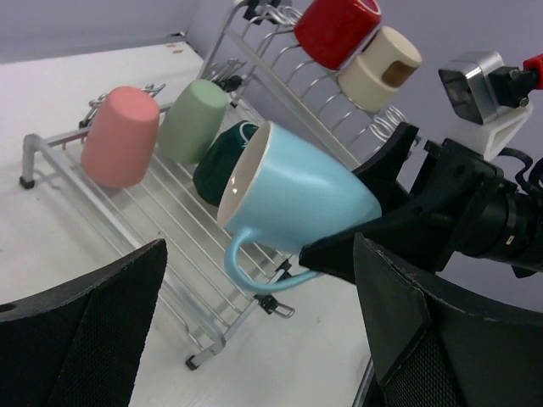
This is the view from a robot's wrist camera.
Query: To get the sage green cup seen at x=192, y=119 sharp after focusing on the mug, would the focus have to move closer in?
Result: No
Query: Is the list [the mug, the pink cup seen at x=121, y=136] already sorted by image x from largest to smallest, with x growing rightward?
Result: Yes
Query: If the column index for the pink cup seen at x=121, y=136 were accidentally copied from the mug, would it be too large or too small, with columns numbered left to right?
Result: Too large
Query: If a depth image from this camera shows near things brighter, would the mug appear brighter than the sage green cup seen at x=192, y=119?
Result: Yes
